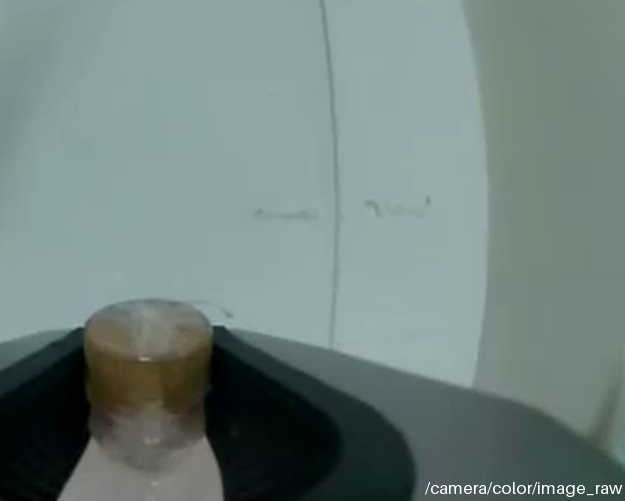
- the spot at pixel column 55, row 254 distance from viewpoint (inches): 10.4
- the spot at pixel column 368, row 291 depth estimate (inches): 10.0
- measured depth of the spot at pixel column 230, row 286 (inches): 10.2
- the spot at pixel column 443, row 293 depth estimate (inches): 9.9
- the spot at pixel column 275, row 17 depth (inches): 8.9
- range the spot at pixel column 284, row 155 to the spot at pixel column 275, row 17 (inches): 4.1
